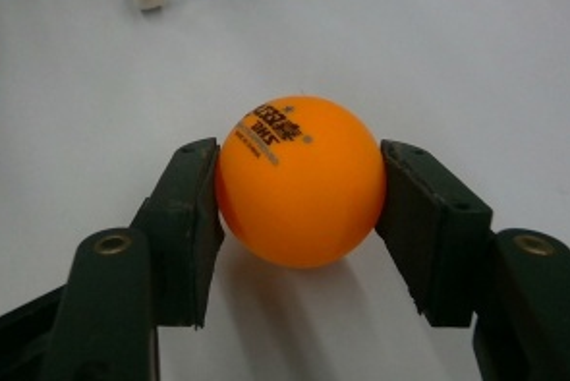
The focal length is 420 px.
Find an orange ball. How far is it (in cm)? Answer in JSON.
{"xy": [300, 167], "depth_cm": 6.9}
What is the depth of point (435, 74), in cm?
15.7
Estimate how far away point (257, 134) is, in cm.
7.4
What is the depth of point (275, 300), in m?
0.117
